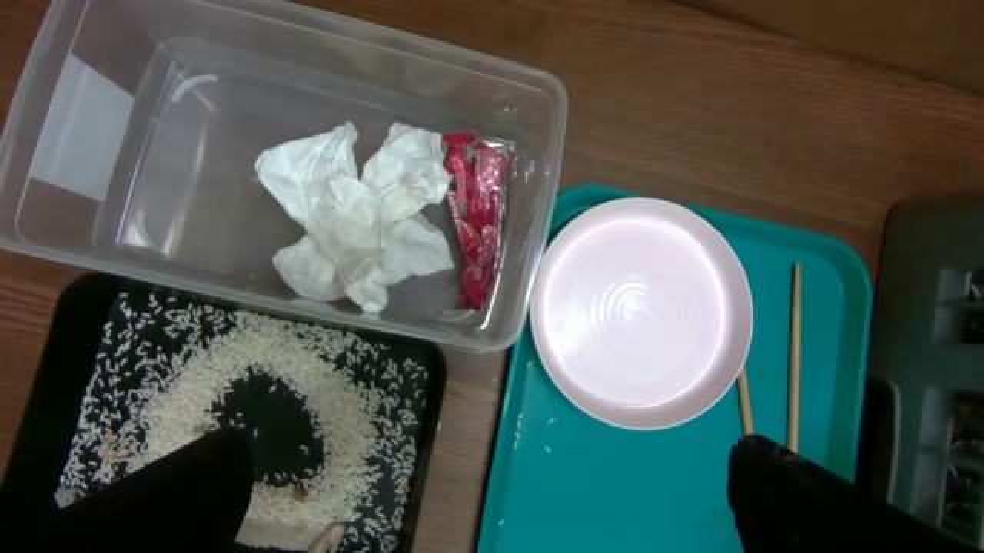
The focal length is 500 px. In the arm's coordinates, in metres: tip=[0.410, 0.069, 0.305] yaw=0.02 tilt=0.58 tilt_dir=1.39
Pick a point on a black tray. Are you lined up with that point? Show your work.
Black tray: at (46, 432)
Where the gripper would land: (441, 364)
Offset right in the image ≈ -0.281 m
Offset up in the image ≈ -0.048 m
Image right, in the arm's axes = (cos(yaw), sin(yaw)) = (cos(0.02), sin(0.02)) = (1.000, 0.020)
Image up, in the arm's axes = (-sin(yaw), cos(yaw)) = (-0.020, 1.000)
Move = offset right × image right + offset up × image up = -0.281 × (1.000, 0.020) + (-0.048) × (-0.020, 1.000) = (-0.280, -0.054) m
New position = tip + move = (0.410, 0.069) + (-0.280, -0.054) = (0.130, 0.015) m
Length of the move = √((-0.280)² + (-0.054)²) = 0.285 m
Lined up (within 0.02 m)? 0.285 ≥ 0.02, so no
